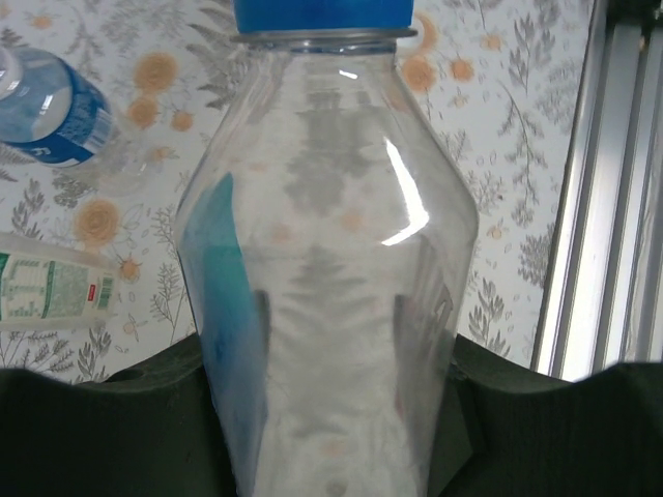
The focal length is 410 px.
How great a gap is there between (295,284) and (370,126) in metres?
0.028

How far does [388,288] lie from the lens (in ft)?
0.209

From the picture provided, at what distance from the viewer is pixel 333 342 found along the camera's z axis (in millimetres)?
65

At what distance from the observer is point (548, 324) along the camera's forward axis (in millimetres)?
316

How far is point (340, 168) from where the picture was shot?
0.063 metres

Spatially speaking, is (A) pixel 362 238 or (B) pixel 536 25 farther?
(B) pixel 536 25

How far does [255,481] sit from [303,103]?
0.075m

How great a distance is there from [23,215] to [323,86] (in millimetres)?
401

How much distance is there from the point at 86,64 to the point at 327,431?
1.424 feet

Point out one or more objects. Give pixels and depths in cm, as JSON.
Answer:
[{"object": "short blue-tinted bottle", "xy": [326, 259], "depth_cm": 6.2}]

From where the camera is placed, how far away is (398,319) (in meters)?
0.066

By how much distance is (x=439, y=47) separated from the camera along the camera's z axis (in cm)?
35.7

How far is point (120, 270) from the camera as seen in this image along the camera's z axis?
34.5 centimetres

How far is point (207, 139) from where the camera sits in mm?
358

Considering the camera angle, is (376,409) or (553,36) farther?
(553,36)

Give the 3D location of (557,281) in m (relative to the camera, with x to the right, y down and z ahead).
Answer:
(0.183, 0.025, 0.320)

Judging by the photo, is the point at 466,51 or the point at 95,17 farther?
the point at 95,17

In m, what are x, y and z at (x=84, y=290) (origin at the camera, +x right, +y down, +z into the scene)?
(-0.178, 0.030, 0.295)
